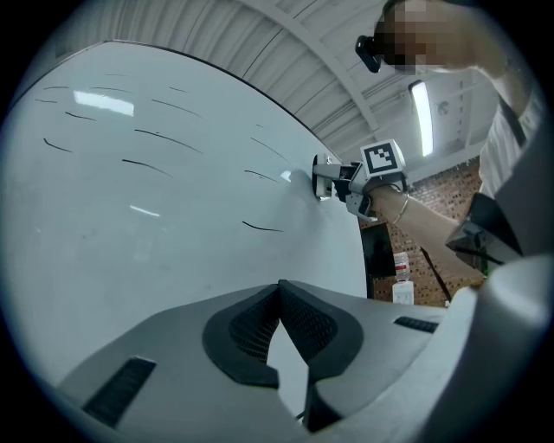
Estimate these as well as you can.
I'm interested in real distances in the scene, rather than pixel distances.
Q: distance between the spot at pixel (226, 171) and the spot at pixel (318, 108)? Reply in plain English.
About 67.0 inches apart.
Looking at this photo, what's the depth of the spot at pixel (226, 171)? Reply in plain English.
7.0 inches.
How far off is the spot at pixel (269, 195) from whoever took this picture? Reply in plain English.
8.6 inches or so.
